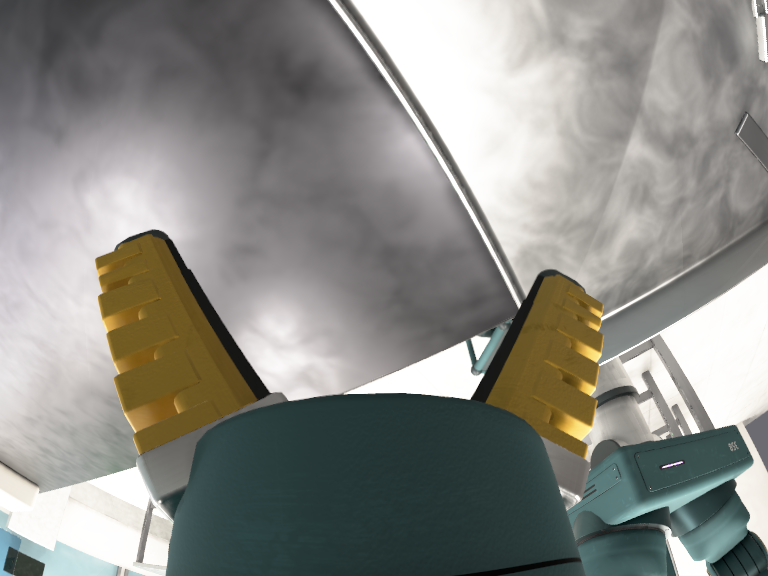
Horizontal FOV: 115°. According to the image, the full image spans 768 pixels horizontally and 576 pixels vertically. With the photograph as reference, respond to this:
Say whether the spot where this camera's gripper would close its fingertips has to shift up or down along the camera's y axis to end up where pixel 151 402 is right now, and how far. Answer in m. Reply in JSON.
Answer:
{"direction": "down", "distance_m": 0.020}

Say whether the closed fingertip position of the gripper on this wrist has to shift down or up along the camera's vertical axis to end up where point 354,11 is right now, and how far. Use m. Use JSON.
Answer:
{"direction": "up", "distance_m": 0.177}

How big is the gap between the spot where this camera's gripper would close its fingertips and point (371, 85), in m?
0.19

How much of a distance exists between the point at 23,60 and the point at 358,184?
12.97 inches

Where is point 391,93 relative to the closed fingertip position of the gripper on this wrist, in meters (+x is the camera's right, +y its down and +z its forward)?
(0.014, -0.138, 0.128)

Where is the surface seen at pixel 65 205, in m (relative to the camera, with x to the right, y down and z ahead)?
(-0.308, -0.080, 0.272)

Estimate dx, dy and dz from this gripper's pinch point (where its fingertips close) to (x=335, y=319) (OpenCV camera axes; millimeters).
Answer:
(-41, 32, 265)

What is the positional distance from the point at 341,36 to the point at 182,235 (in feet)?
0.71

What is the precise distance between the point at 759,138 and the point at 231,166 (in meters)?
0.52

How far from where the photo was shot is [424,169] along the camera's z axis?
0.29m

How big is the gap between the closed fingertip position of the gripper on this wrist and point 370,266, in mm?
226

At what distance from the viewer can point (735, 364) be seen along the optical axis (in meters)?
2.21

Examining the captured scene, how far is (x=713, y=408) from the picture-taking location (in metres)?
2.71

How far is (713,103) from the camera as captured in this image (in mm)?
229

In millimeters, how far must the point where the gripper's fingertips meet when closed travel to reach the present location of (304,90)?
191

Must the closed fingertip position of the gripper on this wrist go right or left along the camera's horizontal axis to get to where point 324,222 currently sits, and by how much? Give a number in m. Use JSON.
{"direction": "left", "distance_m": 0.041}

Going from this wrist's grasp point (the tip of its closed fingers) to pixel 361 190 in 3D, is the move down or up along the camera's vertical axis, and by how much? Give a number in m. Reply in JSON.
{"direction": "up", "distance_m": 0.077}

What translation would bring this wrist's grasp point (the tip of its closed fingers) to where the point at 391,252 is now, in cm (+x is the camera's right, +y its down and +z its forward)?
(1.5, -3.1, 21.6)

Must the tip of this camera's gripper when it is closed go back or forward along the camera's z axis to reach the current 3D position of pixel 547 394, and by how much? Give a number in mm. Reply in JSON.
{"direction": "back", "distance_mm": 46}

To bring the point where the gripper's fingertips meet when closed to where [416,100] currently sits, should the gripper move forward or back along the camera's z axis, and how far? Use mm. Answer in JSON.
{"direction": "forward", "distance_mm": 124}
